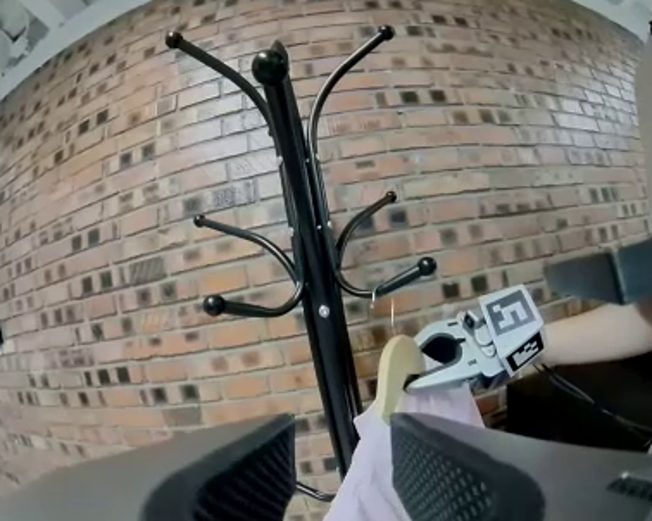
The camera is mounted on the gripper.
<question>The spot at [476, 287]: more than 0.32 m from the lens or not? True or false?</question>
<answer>true</answer>
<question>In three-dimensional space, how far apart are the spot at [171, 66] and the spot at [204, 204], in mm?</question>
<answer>~492 mm</answer>
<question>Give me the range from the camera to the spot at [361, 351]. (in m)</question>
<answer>~0.577 m</answer>
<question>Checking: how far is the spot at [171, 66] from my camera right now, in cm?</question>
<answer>~63.9 cm</answer>
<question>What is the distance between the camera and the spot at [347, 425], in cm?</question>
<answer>~35.8 cm</answer>
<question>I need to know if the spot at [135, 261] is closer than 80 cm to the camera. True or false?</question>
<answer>true</answer>
